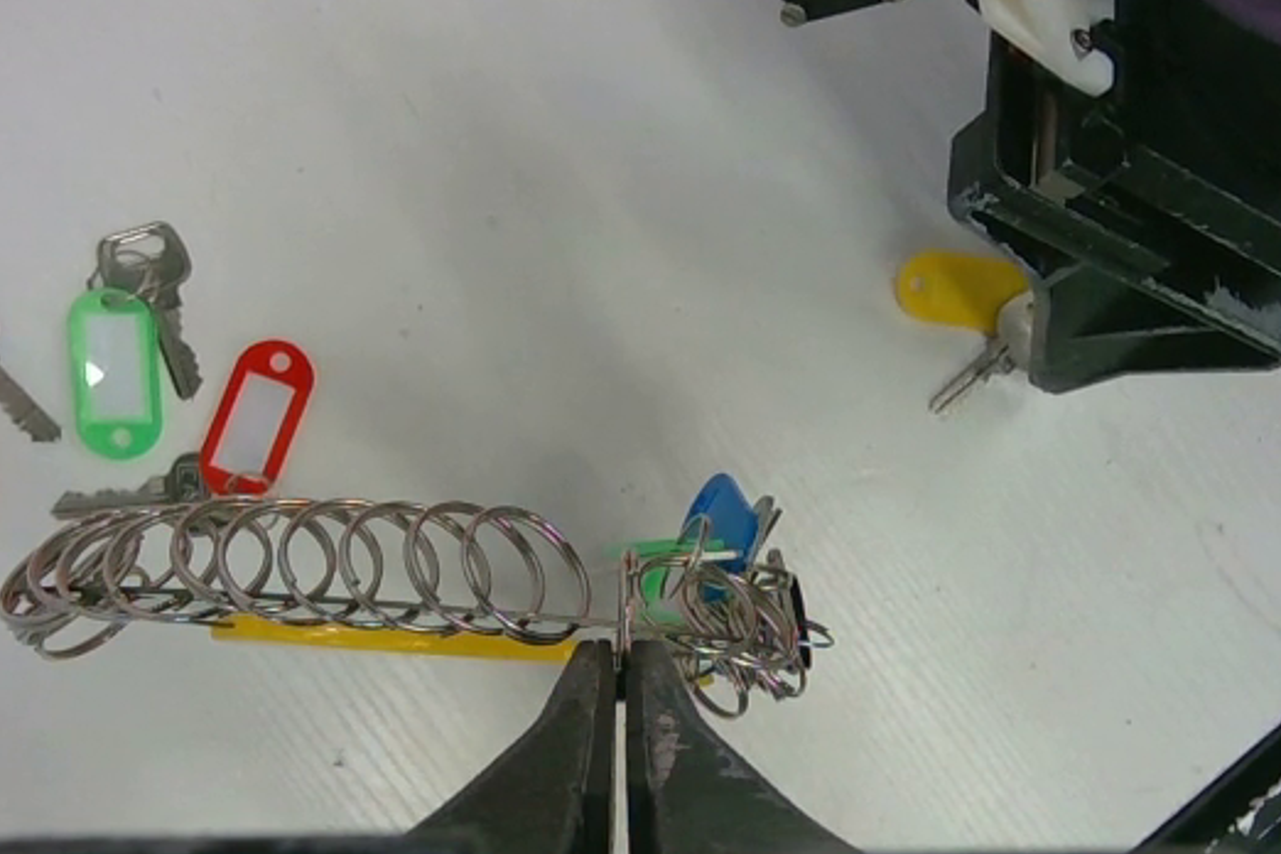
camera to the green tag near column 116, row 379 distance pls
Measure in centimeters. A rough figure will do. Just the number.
27

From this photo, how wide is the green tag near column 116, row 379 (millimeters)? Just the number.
23

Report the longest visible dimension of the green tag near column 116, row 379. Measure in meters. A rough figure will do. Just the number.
0.05

